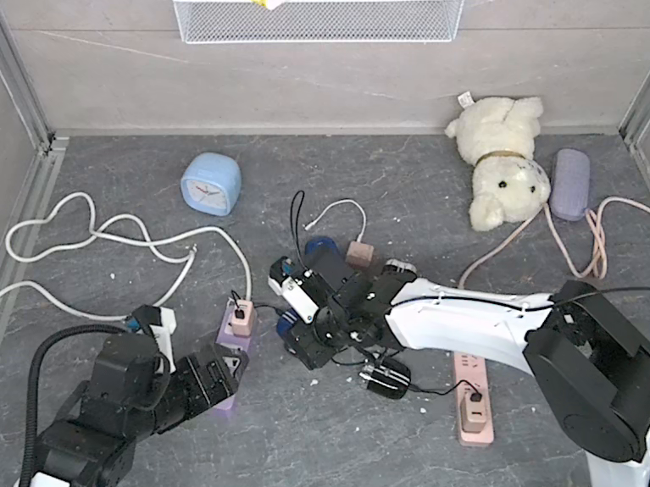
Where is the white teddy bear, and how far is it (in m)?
(510, 182), 1.048 m
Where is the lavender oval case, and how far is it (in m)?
(569, 194), 1.096 m
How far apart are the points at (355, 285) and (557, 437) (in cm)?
39.0
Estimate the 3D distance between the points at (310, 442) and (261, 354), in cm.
14.8
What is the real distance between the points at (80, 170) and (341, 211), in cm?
50.6
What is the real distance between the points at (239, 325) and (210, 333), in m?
0.087
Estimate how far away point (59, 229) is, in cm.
109.2
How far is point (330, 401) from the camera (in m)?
0.891
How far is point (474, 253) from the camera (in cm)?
104.7
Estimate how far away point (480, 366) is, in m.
0.883
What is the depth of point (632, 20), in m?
1.077
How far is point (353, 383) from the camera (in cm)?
90.7
